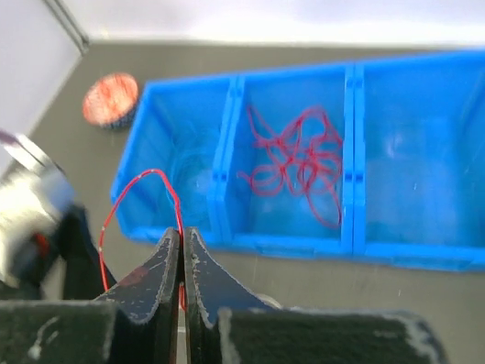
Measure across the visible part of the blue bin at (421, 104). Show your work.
Real span ~ 24.7 cm
Edges: (418, 58), (418, 267)
Apparent span = 267 - 58 = 209 px
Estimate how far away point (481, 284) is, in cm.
39.2
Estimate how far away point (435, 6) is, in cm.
54.5
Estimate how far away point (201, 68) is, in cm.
72.1
